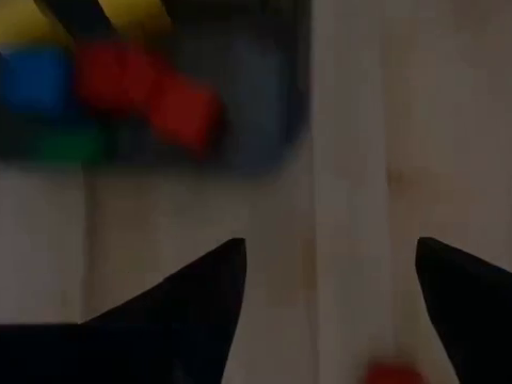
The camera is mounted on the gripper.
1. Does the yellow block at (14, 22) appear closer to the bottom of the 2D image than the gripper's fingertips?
No
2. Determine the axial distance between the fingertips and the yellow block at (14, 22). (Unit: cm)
9.9
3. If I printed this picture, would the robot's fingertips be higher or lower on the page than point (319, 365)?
Higher
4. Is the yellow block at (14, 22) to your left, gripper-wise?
Yes
